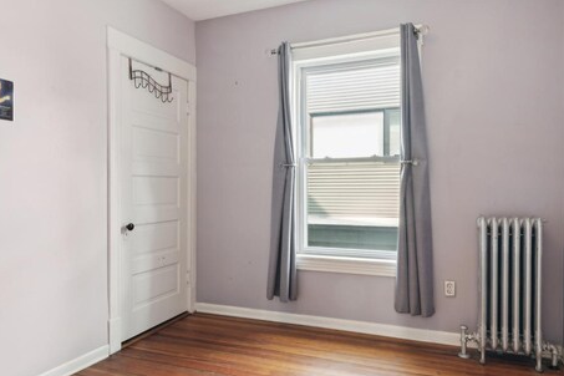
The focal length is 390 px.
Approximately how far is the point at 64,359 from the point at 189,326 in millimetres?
991

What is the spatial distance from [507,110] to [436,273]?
4.17 feet

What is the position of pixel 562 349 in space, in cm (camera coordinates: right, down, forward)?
(187, 108, 246)

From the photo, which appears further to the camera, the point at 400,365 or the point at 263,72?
the point at 263,72

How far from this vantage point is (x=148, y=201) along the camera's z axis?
3230mm

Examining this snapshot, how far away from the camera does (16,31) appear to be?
7.57 feet

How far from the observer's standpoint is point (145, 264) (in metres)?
3.22

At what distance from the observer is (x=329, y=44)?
312 centimetres

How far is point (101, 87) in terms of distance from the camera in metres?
2.80

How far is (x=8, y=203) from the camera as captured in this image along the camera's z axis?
7.44 ft

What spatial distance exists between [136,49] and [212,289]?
2.14m

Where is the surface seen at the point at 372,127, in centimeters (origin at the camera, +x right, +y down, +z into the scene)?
(74, -49, 308)

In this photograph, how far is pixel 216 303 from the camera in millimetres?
3670

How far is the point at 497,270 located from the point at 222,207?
2.31 meters

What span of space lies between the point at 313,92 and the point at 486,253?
1.85 m

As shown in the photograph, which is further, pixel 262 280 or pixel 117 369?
pixel 262 280

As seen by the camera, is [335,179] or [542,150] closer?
[542,150]

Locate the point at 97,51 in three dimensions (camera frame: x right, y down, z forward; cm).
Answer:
(-124, -93, 277)

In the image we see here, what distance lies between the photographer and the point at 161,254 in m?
3.38

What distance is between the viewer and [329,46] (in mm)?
3113

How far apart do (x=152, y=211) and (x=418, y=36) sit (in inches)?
97.8
